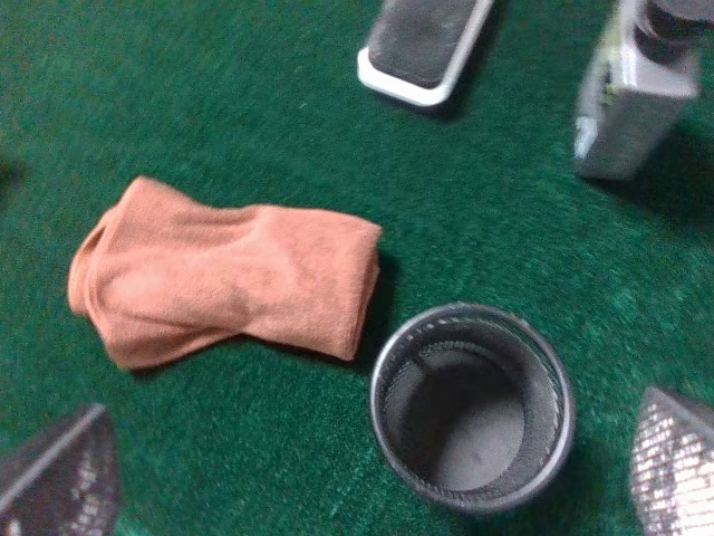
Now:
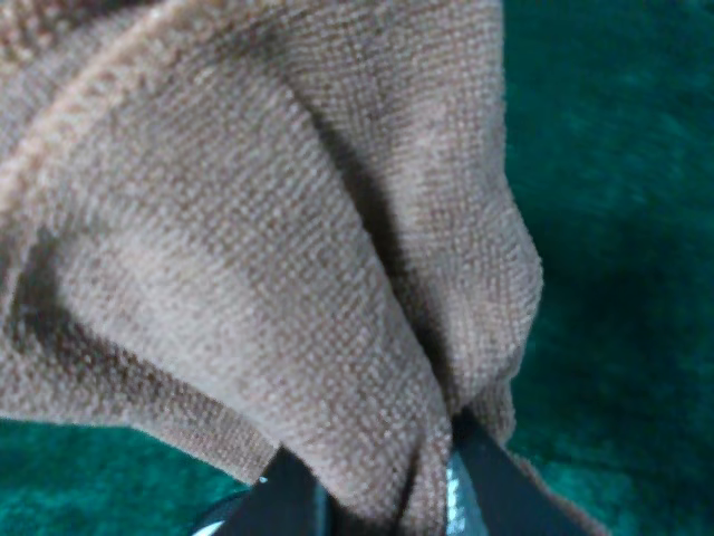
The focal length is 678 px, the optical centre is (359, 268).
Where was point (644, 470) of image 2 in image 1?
out of view
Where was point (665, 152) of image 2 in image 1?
out of view
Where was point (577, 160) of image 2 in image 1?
out of view
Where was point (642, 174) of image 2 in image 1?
out of view
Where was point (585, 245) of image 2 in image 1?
out of view
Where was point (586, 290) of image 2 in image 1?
out of view
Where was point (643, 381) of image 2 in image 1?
out of view
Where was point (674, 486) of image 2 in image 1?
out of view
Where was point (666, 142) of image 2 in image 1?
out of view
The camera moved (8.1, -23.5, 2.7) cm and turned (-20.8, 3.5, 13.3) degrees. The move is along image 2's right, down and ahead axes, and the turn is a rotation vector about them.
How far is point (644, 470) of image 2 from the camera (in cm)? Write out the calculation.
Match in image 1: out of view, so can't triangulate
Depth by eye ≈ 36.8 cm
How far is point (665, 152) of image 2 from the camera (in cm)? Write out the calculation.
Match in image 1: out of view, so can't triangulate
Depth by eye ≈ 35.4 cm
